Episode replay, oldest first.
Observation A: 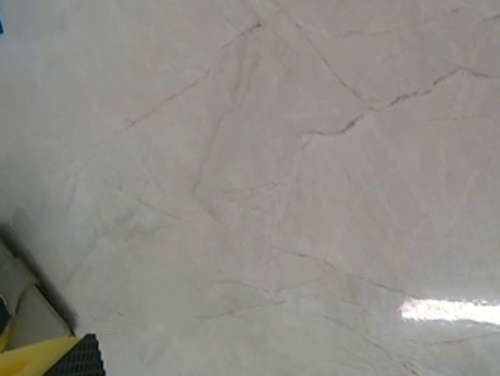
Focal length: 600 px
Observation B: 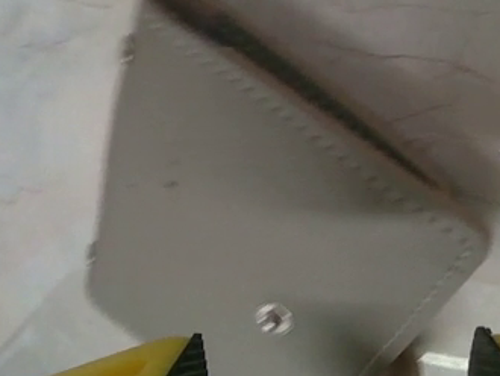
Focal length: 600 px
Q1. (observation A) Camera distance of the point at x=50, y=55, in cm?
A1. 33.1

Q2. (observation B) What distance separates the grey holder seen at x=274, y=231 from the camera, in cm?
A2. 12.1

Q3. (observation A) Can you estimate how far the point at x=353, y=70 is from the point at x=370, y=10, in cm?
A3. 2.2

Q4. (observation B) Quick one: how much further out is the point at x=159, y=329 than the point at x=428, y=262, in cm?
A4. 6.4

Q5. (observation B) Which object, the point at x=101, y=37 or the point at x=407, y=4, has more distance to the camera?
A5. point at x=101, y=37

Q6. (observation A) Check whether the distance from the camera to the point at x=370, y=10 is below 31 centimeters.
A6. yes

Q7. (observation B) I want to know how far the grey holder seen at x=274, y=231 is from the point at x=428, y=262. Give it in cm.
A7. 3.2

